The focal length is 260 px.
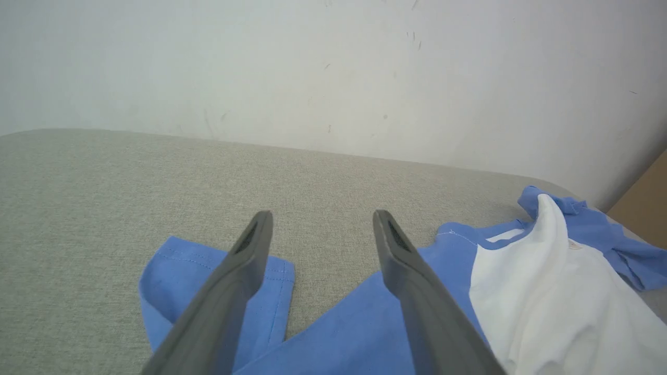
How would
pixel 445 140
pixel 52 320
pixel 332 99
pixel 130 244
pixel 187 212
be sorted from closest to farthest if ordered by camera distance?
pixel 52 320, pixel 130 244, pixel 187 212, pixel 332 99, pixel 445 140

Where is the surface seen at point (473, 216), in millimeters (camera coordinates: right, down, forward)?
(187, 46, 334)

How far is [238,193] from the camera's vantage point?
0.29 m

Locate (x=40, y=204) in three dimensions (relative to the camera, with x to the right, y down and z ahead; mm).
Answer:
(-269, 21, 227)

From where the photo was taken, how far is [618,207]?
824 mm

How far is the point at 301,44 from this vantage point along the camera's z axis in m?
0.49

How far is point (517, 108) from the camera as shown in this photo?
633mm

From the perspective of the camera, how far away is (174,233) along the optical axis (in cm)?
22.3

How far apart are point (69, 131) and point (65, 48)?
200mm

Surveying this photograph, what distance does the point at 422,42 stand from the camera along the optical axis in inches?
20.53

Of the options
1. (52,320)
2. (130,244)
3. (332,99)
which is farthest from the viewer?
(332,99)

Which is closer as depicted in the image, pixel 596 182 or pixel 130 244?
pixel 130 244

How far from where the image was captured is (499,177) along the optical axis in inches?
19.94

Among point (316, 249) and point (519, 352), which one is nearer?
point (519, 352)

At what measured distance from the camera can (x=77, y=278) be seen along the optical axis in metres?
0.18

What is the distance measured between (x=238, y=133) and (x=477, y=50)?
0.55 meters

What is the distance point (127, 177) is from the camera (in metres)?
0.28

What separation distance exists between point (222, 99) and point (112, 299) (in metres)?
0.45

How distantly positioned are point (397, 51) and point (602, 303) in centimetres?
50.0

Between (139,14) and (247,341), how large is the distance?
0.55 m

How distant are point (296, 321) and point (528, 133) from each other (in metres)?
0.78

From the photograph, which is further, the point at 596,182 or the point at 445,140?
the point at 596,182

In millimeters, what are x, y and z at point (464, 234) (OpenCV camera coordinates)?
(137, 54, 264)
